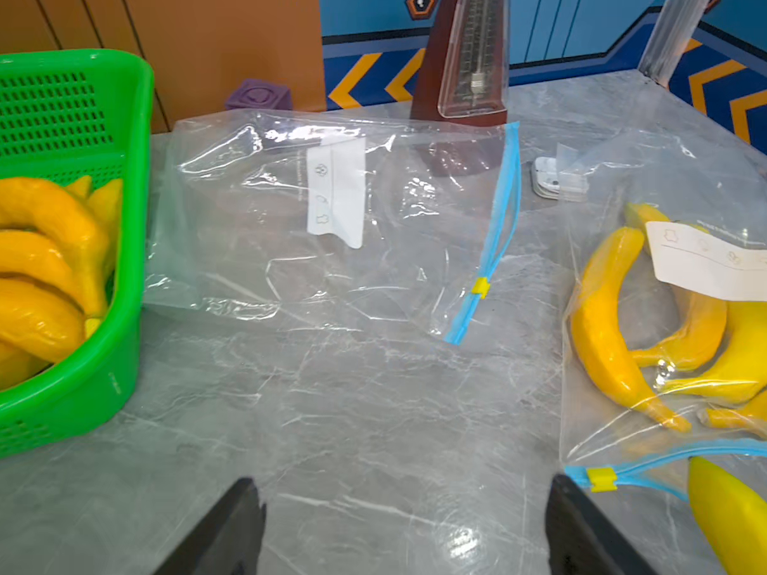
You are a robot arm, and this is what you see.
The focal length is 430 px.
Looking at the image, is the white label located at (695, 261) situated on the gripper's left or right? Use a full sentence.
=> Aligning the TCP with the white label located at (695, 261) requires a shift to the right.
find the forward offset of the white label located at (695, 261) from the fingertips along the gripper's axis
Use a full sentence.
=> Depth-wise, along the approach, the white label located at (695, 261) lies in front of the fingers by 8.6 inches.
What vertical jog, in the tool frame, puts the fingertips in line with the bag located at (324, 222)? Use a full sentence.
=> The up/down offset of the bag located at (324, 222) from the tool axis, in the gripper frame, is 2.1 inches down.
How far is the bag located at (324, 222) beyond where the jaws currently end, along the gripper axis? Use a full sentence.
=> The approach depth from the fingertips to the bag located at (324, 222) is about 11.2 inches.
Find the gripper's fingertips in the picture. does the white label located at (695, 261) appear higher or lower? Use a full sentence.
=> In the picture, the white label located at (695, 261) appears higher than the gripper's fingertips.
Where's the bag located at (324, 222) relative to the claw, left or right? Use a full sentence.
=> Compared with the jaws, the bag located at (324, 222) is off to the left.
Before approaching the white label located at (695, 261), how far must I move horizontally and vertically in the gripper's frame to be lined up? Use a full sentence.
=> The sideways and vertical offset from the gripper's axis to the white label located at (695, 261) is 8.5 inches to the right and 2.2 inches down.
